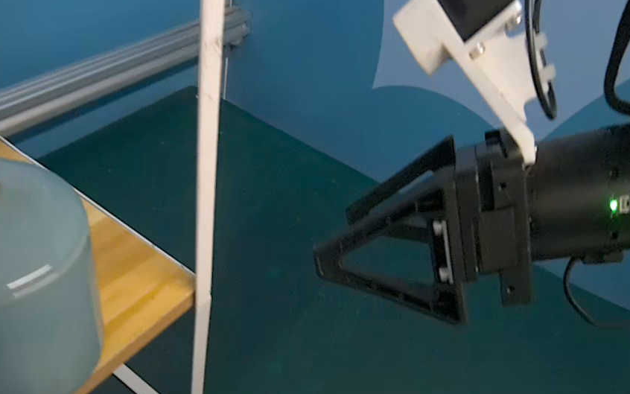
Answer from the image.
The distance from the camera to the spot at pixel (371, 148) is 0.746 m.
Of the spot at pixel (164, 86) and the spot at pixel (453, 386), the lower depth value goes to the spot at pixel (453, 386).
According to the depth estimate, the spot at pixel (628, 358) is 0.523 m from the camera.
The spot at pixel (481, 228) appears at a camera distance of 0.228 m.
